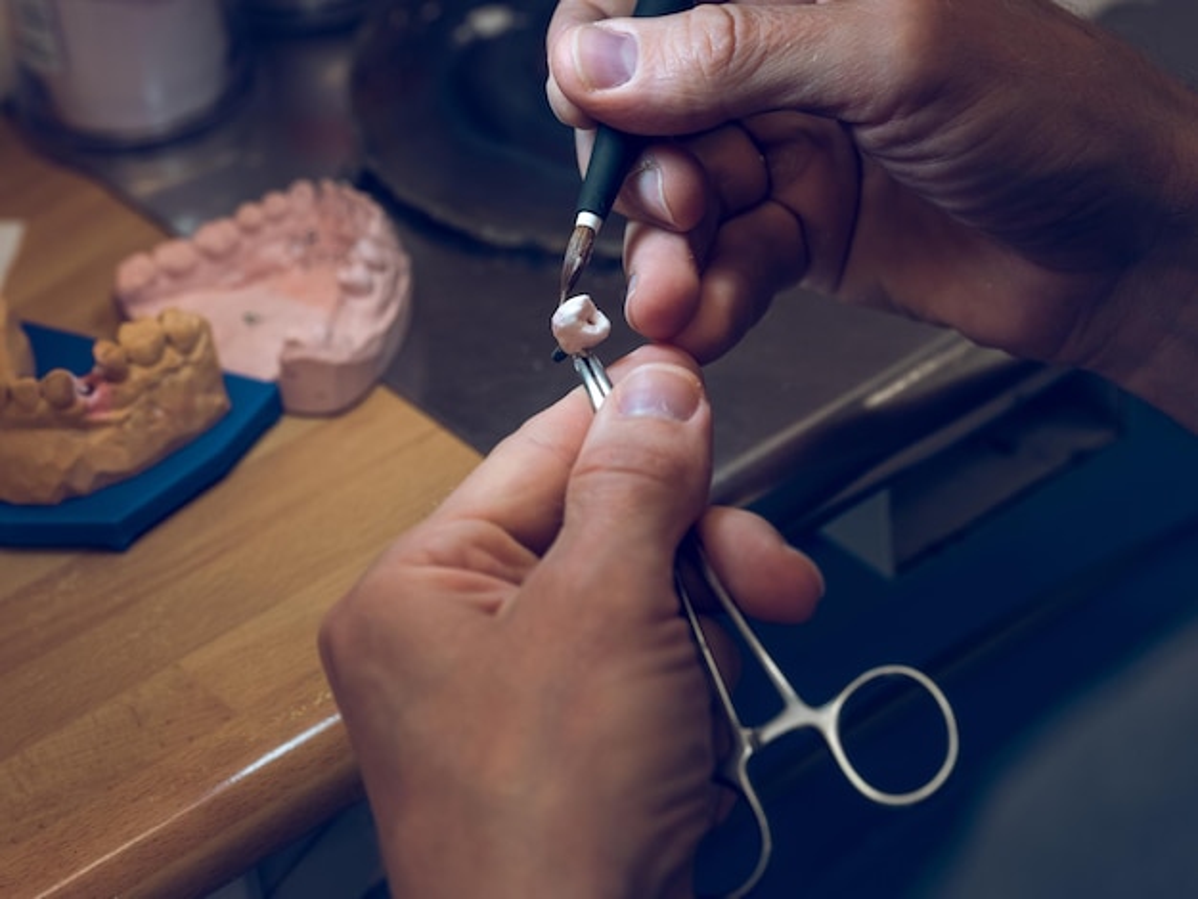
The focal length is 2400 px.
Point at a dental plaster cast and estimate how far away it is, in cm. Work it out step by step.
Location: (288, 291)
Edge pixels: (123, 264), (406, 310)
Size in pixels = √((406 − 123)² + (310 − 264)²) = 287 px
Real size ≈ 6.2 cm
Distance = focal length × real size ÷ size in pixels = 2400 × 6.2 ÷ 287 = 51.8 cm
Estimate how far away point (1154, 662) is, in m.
0.51
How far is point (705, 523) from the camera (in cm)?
40.6
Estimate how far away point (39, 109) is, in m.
0.60
